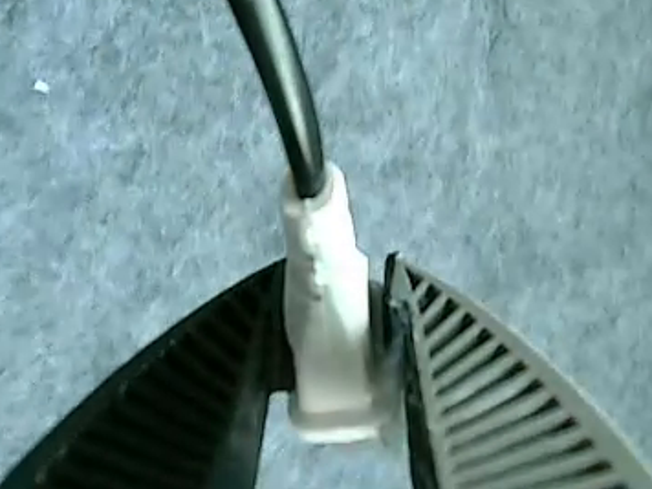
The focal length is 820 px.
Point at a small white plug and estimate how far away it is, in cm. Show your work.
Pixel: (334, 407)
Edges: (284, 309), (368, 299)
Span in the image = sqrt((368 - 284)^2 + (309 - 299)^2) = 85 px
Physical span ≈ 1.2 cm
Distance from the camera = focal length * physical span / span in the image = 820 * 1.2 / 85 = 11.6 cm
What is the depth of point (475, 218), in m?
0.22
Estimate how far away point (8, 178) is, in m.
0.17
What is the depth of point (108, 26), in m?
0.17
